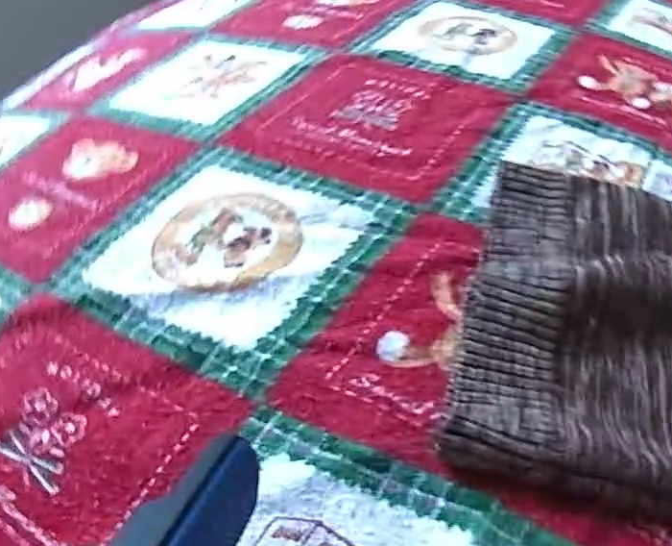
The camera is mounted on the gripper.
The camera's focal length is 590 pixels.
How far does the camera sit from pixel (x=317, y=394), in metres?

Around 0.169 metres.

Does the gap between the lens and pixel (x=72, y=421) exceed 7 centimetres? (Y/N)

Y

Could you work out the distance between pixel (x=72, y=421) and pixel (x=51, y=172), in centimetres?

Around 13.5 centimetres.

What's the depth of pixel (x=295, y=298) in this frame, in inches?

I'd say 7.6 inches.

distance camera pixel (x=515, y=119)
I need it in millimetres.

255 millimetres.

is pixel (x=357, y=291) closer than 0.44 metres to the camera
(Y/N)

Y

